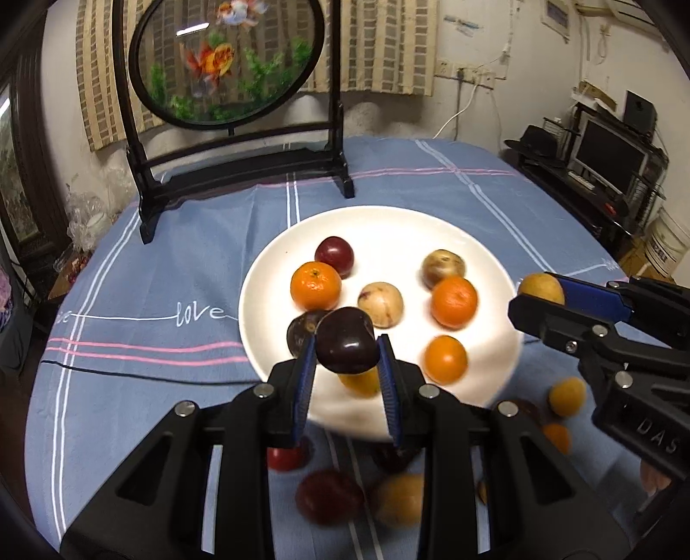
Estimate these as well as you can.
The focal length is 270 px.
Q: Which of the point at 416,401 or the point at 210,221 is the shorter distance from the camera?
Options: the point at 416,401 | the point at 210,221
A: the point at 416,401
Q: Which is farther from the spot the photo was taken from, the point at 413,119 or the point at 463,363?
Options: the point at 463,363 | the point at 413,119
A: the point at 413,119
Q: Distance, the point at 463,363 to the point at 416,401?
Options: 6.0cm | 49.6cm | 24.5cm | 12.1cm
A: 12.1cm
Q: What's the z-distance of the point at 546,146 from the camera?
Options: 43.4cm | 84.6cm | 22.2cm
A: 84.6cm
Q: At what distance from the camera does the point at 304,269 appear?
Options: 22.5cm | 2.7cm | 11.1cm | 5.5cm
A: 22.5cm
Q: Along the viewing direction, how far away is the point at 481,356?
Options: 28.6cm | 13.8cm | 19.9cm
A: 19.9cm
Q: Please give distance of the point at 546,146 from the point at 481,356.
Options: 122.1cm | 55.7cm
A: 122.1cm
